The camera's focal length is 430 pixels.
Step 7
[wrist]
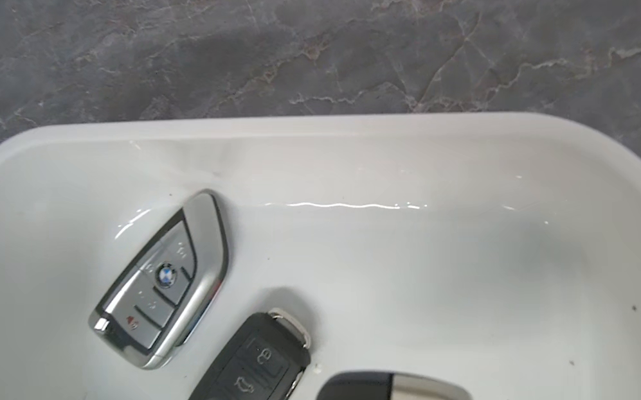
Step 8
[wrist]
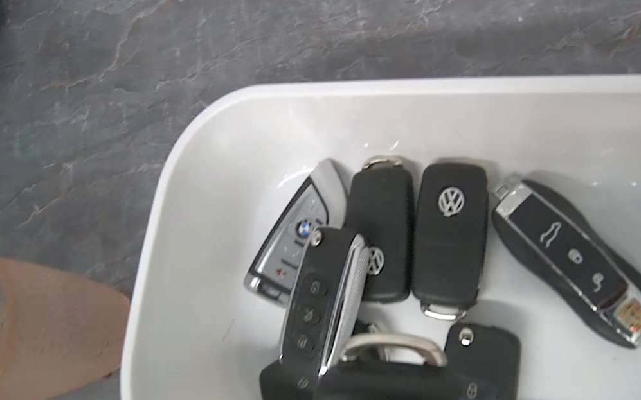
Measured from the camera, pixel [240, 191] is 24 cm away.
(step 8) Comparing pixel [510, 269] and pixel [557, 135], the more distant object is pixel [510, 269].
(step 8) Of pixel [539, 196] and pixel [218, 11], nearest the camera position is pixel [539, 196].
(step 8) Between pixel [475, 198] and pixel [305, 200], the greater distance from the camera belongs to pixel [305, 200].
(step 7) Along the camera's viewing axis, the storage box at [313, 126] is 13 cm out.
